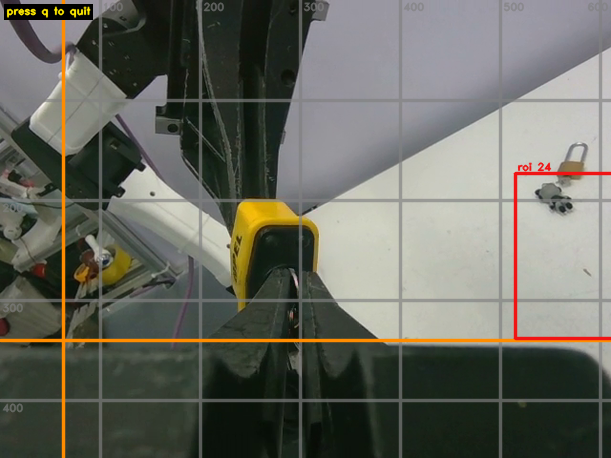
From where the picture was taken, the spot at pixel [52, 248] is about 126.8 centimetres away.
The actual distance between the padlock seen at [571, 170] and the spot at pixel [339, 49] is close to 41.5 centimetres.
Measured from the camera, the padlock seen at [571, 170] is 60.7 centimetres away.
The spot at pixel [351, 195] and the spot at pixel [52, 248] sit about 99.0 centimetres from each other.
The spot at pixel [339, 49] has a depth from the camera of 71.3 centimetres.
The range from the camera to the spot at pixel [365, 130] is 81.5 centimetres.
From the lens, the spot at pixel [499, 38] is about 75.9 centimetres away.
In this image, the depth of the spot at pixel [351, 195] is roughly 82.6 centimetres.
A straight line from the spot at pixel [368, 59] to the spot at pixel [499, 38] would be 25.3 centimetres long.
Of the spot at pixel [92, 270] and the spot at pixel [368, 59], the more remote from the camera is the spot at pixel [92, 270].
